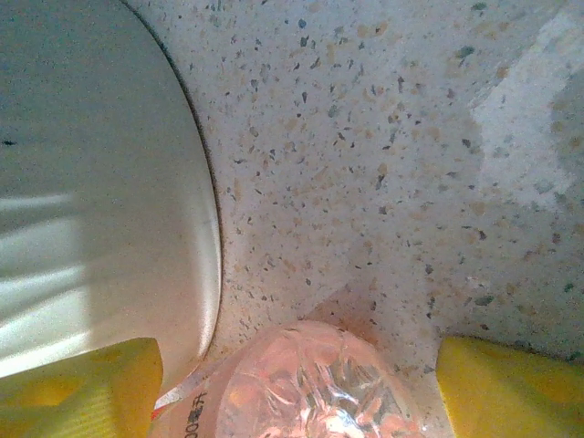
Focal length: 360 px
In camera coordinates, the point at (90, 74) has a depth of 11 centimetres.
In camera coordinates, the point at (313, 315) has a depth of 12 centimetres.
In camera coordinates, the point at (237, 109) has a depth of 12 centimetres.
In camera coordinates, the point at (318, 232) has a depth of 11 centimetres.
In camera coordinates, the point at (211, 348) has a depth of 16 centimetres.
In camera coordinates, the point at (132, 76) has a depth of 12 centimetres.
